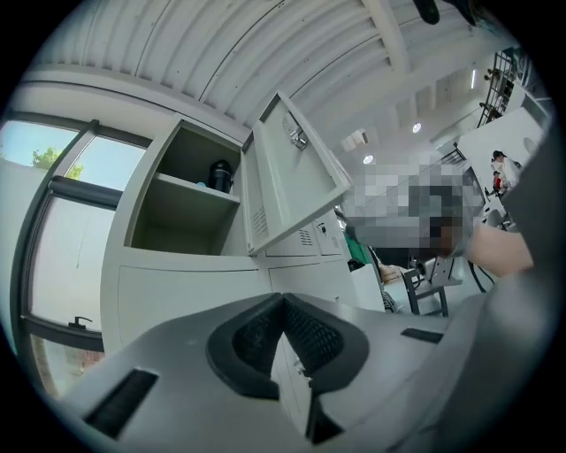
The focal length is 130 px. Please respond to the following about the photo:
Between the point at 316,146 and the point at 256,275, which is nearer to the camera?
the point at 316,146

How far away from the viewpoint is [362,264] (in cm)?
80.9

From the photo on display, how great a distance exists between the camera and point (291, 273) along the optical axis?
0.358 metres

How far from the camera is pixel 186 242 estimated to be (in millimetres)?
495

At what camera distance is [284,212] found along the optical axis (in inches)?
8.68

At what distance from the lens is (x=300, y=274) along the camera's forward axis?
38.1 cm

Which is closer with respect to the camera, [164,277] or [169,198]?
[164,277]

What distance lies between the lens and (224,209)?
1.394 ft

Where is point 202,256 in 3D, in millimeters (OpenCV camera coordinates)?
(-144, 59, 218)

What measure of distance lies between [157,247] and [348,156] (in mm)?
5835

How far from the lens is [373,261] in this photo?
57.02 inches

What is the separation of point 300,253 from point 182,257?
0.333 meters

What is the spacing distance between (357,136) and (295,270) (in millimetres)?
5339

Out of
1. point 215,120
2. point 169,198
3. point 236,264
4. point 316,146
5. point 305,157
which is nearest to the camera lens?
point 316,146

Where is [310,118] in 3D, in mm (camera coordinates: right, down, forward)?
(341, -1222, 1287)

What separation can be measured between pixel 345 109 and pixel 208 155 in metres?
1.528

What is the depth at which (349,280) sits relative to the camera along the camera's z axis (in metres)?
0.633

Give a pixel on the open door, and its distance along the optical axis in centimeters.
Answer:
(296, 178), 21.6 centimeters
